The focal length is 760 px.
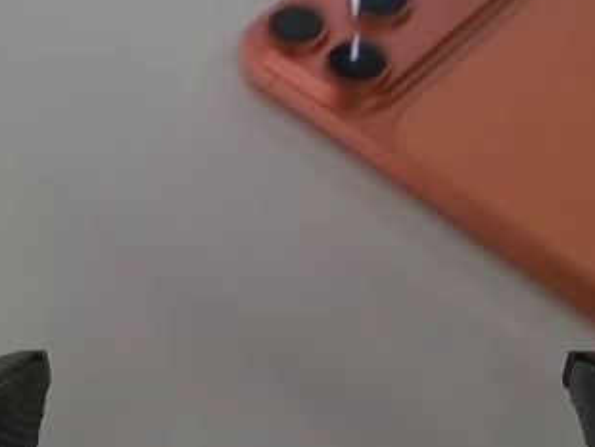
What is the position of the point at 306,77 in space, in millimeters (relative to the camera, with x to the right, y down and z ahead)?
(2, -34, 185)

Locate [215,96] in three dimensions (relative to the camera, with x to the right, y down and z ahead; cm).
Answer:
(-2.1, -3.2, 19.7)

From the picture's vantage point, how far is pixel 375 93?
0.182 meters

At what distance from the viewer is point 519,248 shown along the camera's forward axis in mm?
158

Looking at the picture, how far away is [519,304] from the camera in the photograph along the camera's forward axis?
15.5 centimetres

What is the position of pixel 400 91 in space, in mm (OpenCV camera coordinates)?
(24, -30, 182)

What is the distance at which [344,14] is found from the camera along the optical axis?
0.196 meters

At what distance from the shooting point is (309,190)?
0.178 m

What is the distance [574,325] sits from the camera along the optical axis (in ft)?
0.495

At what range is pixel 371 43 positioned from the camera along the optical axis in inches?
7.40

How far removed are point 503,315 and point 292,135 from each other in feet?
0.223

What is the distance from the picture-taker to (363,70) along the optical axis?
0.602ft

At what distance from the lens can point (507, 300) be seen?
15.6 centimetres
